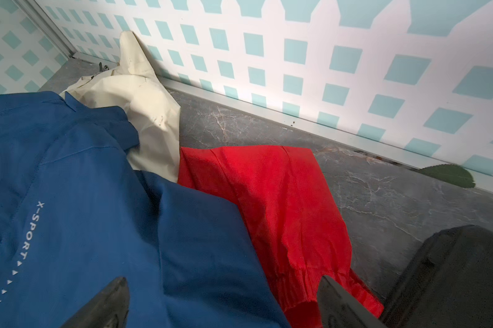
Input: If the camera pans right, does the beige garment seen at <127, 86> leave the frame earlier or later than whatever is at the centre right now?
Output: earlier
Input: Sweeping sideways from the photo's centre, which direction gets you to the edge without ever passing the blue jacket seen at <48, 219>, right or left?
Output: right
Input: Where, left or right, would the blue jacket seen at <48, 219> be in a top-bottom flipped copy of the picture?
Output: left
